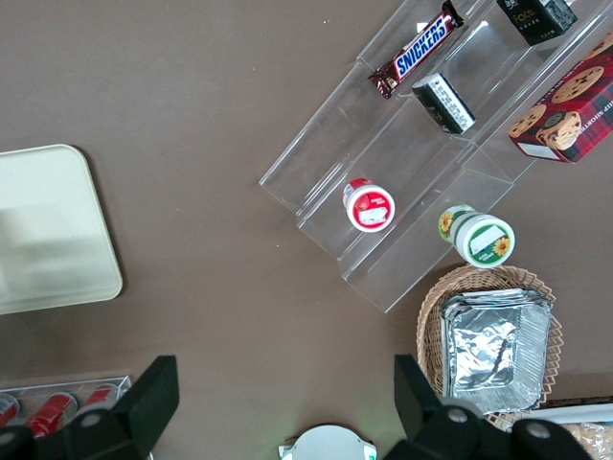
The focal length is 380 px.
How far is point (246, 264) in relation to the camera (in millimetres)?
633

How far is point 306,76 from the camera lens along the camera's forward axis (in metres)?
0.552

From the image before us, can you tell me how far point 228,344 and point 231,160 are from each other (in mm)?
323

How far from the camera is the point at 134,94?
1.811 feet

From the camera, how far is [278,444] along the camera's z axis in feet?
2.422

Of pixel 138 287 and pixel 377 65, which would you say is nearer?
pixel 377 65

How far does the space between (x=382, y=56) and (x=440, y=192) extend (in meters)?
0.211

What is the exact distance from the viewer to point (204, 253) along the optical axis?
2.049 ft

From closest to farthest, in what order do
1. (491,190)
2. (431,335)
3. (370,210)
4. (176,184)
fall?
(370,210), (491,190), (176,184), (431,335)

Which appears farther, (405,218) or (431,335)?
(431,335)

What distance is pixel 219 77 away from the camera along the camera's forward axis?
1.800 feet

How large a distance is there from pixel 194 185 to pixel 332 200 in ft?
0.710

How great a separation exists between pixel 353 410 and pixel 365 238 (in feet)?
1.222

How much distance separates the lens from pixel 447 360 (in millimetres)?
606

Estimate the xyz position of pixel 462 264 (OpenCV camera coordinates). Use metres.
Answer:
(0.258, 0.064, 0.657)

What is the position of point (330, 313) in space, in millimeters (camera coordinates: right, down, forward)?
(32, 151, 663)

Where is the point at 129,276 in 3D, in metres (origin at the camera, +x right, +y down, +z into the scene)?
(-0.303, 0.082, 0.633)

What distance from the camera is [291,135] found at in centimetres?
57.4

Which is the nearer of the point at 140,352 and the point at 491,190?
the point at 491,190

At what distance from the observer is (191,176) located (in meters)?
0.590

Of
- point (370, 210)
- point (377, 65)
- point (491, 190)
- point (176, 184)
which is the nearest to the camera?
point (370, 210)

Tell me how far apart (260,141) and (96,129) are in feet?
0.785

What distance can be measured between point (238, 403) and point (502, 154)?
61.9cm
